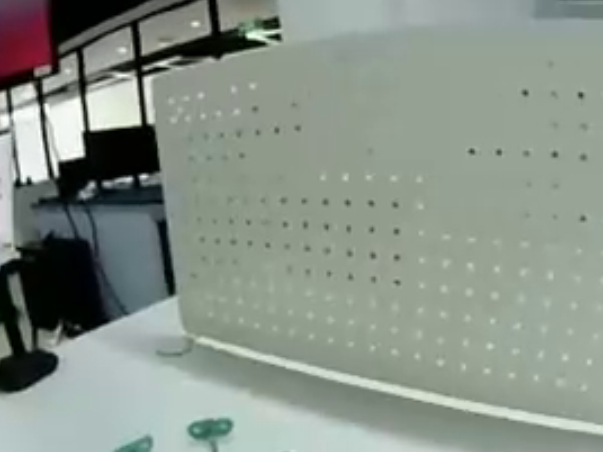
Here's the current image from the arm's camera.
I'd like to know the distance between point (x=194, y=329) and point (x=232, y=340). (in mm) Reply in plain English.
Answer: That's roughly 70 mm.
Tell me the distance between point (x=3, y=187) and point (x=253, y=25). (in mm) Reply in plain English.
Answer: My estimate is 3538 mm.
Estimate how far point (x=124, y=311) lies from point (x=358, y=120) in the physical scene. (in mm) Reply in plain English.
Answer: My estimate is 2381 mm.
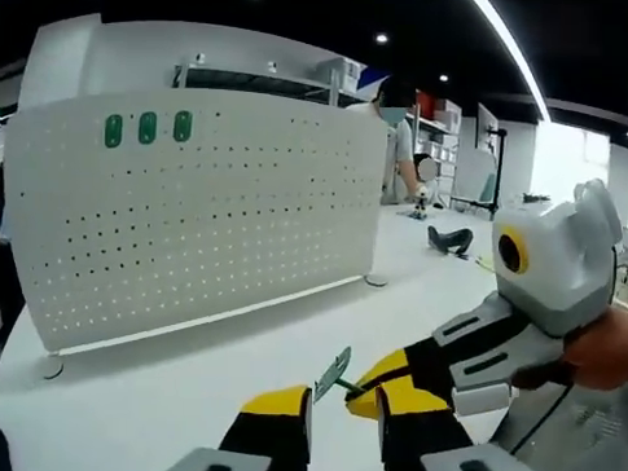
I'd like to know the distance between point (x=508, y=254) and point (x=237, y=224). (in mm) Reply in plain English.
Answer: That's roughly 380 mm.
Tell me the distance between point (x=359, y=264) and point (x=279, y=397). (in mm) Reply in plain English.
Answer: My estimate is 557 mm.
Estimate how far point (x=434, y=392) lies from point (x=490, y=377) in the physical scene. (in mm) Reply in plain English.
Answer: My estimate is 32 mm.
